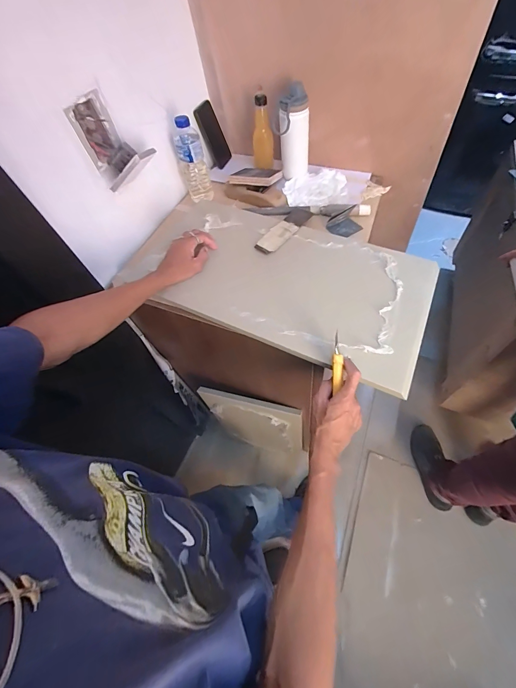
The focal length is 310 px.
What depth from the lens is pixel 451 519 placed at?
124.2 cm

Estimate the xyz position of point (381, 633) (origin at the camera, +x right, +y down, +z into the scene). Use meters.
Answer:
(0.412, 0.905, 1.120)

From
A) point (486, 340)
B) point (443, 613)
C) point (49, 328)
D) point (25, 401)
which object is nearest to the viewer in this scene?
point (25, 401)

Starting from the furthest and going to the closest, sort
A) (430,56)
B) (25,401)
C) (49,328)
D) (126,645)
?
(430,56)
(49,328)
(25,401)
(126,645)

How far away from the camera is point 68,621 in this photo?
195mm

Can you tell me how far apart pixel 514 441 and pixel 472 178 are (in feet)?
6.409

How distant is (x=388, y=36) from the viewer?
1.828 feet

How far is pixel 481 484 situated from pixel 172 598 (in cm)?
96.0

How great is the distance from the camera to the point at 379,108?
0.678 metres

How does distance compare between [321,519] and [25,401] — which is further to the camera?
[321,519]

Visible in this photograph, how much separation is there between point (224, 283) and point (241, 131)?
654 millimetres

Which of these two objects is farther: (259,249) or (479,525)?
(479,525)

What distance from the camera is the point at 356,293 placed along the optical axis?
1.894 ft

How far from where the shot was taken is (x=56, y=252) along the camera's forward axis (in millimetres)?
512

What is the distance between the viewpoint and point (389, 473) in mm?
1302

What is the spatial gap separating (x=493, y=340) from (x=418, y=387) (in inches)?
21.81

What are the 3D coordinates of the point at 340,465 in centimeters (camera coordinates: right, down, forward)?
(35.6, 47.6, 134.7)

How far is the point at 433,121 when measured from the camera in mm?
629

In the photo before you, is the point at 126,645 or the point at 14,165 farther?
the point at 14,165

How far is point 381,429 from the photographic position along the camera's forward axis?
4.870 feet

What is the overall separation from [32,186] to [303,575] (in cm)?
79.0

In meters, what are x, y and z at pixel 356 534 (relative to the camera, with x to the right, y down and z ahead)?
(0.381, 0.679, 1.239)

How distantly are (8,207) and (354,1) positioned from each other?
0.789 metres
